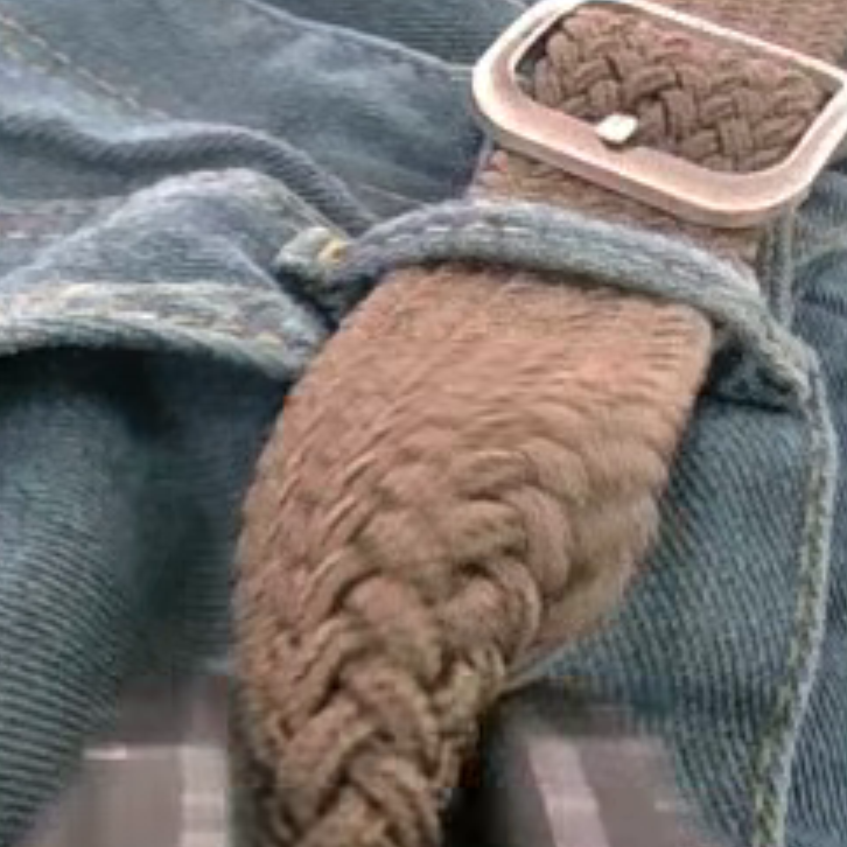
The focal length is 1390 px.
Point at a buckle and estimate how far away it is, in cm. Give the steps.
Location: (589, 148)
Endpoints: (493, 49), (823, 165)
Apparent span = √((823 − 493)² + (165 − 49)²) = 350 px
Actual span ≈ 3.4 cm
Depth = focal length × actual span / apparent span = 1390 × 3.4 / 350 = 13.5 cm
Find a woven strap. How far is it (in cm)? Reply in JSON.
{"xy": [449, 516], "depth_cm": 8.4}
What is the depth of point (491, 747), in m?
0.078
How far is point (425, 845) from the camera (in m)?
0.074
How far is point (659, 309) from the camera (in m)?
0.109
